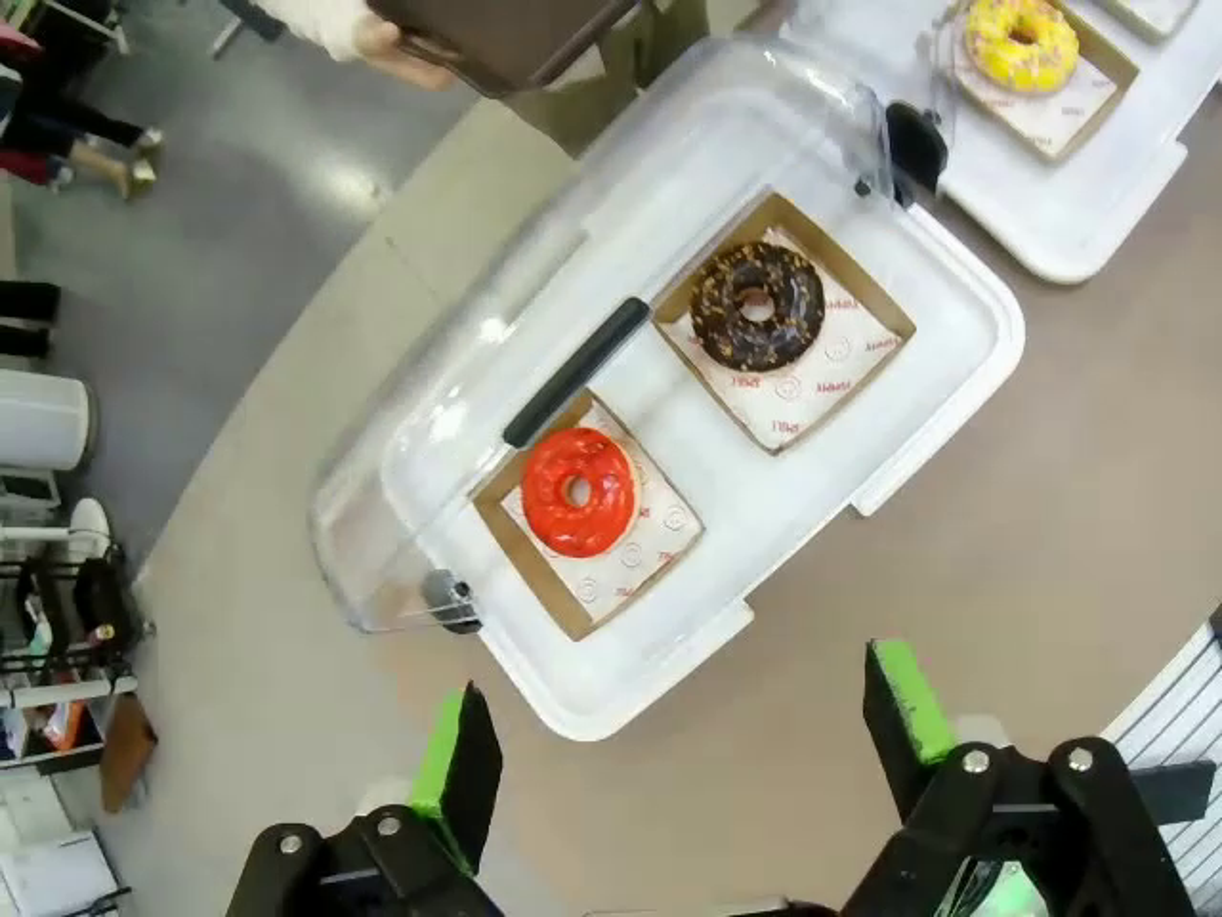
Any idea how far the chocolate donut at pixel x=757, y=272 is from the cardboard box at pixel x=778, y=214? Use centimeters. Approximately 4.8 centimeters.
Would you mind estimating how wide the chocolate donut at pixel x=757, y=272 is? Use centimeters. Close to 9.2 centimeters.
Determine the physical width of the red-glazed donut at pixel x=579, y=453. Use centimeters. Around 8.6 centimeters, I'd say.
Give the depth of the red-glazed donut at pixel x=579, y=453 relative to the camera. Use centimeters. Maybe 49.3 centimeters.
